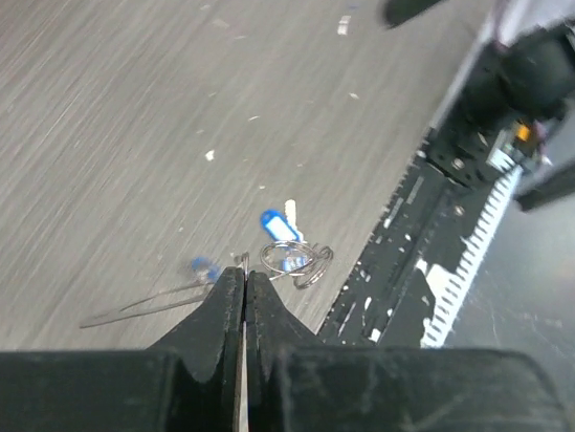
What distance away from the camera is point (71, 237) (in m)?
0.41

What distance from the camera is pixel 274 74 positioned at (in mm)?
506

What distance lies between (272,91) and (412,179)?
18.7 cm

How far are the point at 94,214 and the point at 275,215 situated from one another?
180 mm

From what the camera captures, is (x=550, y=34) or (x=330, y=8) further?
(x=330, y=8)

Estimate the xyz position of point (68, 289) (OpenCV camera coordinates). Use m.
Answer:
(-0.202, 0.068, 0.400)

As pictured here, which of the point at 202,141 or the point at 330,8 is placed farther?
the point at 330,8

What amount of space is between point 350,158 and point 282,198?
0.308 feet

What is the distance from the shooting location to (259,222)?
0.47m

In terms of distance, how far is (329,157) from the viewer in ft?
1.66

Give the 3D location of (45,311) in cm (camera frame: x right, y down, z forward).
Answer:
(-21.9, 8.7, 39.0)

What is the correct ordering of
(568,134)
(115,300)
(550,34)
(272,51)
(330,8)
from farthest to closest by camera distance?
(568,134), (330,8), (272,51), (550,34), (115,300)

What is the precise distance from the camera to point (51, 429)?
0.03 meters

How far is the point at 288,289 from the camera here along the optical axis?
463 mm

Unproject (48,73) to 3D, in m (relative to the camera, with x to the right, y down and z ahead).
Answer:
(-0.238, -0.141, 0.431)

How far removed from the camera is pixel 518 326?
1.746 feet

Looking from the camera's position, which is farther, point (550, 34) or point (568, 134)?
point (568, 134)

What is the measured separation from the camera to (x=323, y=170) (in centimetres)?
50.1

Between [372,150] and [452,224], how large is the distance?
0.13m

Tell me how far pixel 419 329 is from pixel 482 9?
1.392ft

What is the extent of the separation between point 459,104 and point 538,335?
0.929 feet

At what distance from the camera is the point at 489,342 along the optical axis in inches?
20.36

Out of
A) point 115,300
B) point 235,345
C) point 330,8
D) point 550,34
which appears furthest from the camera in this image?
point 330,8
